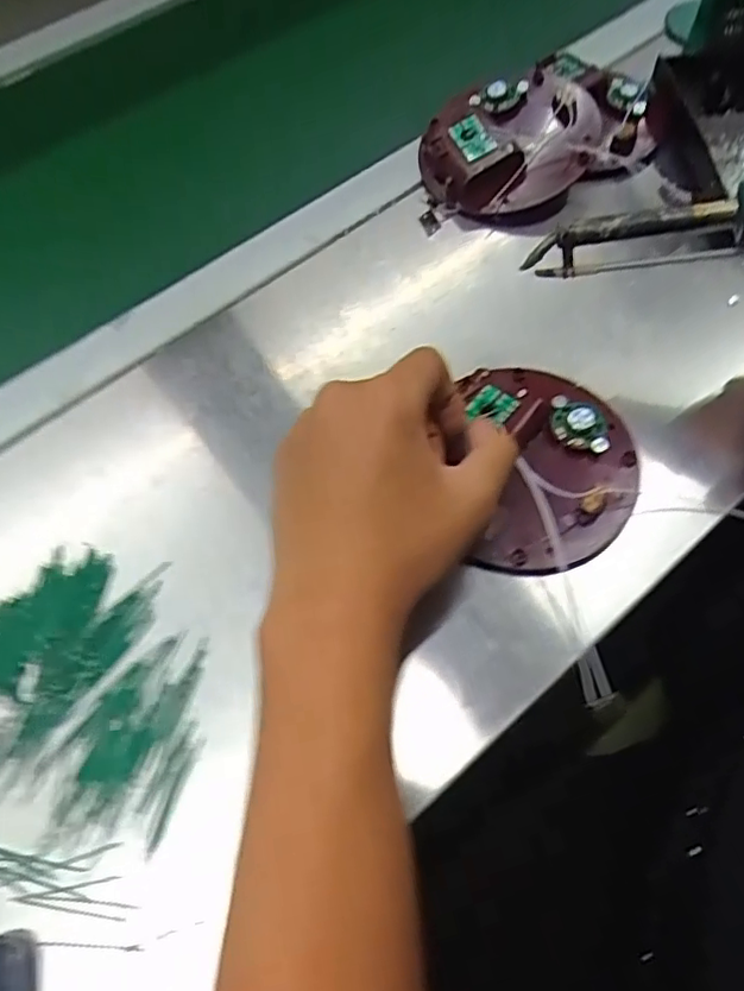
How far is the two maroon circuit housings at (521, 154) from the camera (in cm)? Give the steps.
Opposite edges: (425, 190), (649, 94)
Real size ≈ 16.9 cm
Size in the image = sqrt((649 - 425)^2 + (190 - 94)^2) = 244 px
Focal length ≈ 700 px
Depth = focal length * real size / size in the image = 700 * 16.9 / 244 = 48.5 cm
